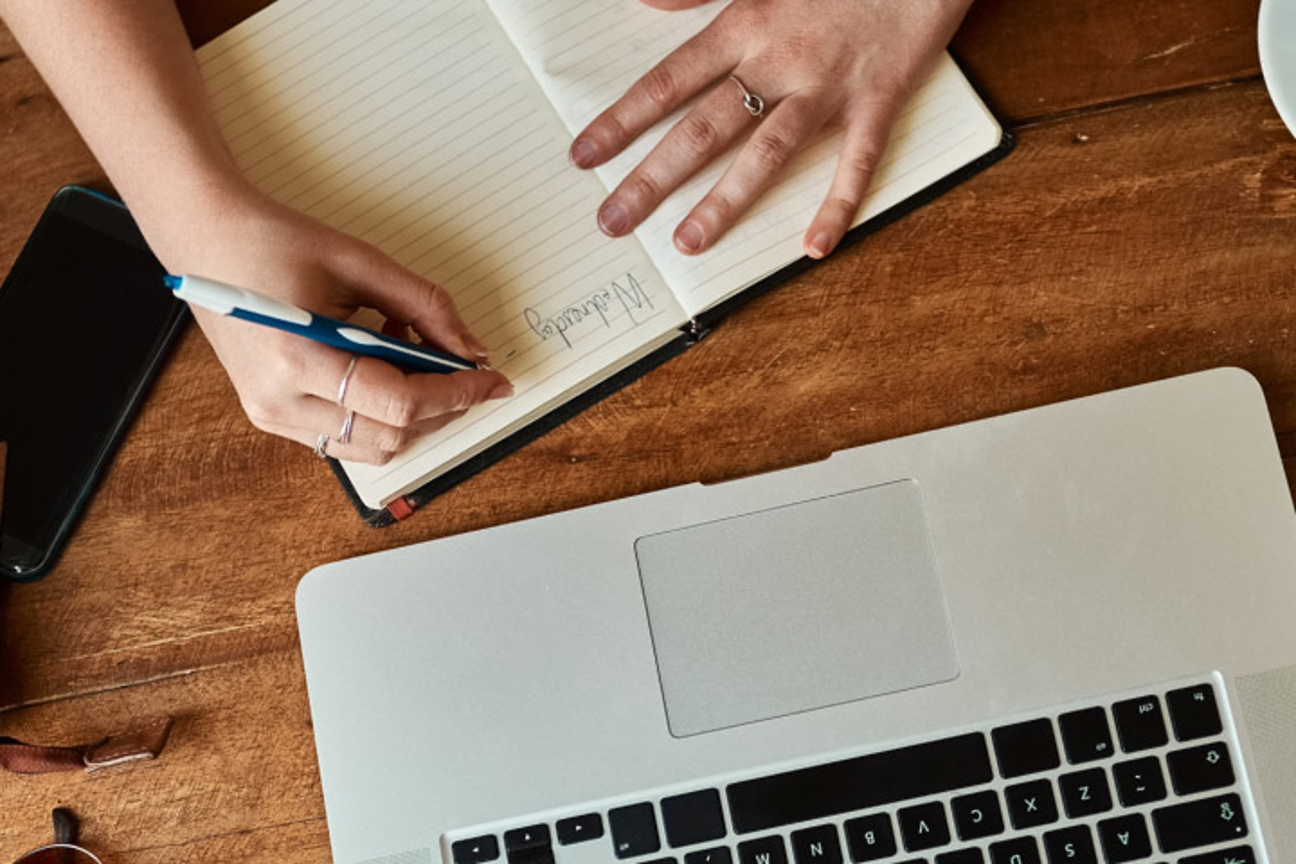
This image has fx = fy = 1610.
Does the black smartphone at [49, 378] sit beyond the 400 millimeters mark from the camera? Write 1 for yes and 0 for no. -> 1
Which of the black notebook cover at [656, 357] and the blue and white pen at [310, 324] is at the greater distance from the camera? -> black notebook cover
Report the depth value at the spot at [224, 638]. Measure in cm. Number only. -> 61.4
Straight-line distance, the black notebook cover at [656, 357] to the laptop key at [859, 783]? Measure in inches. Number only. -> 6.9
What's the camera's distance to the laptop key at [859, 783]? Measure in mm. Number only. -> 574
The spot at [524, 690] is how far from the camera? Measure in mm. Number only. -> 584
